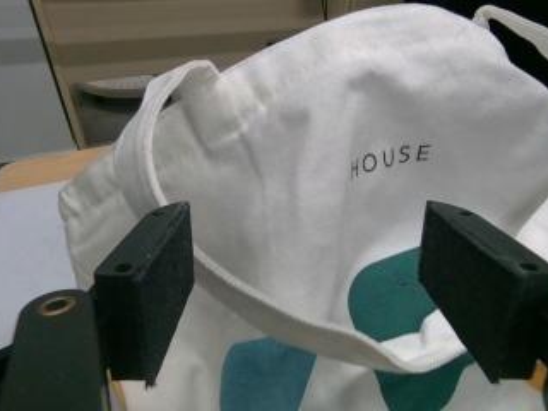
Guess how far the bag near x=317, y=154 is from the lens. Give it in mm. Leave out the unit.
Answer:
190
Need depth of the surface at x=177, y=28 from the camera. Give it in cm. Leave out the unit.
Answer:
133.6
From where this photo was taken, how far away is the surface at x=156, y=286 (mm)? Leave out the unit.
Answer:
77
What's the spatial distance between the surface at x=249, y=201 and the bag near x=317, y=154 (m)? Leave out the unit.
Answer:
0.042
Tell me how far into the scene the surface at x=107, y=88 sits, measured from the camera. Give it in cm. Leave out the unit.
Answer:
174.2
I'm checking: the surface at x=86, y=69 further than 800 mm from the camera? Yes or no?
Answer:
yes
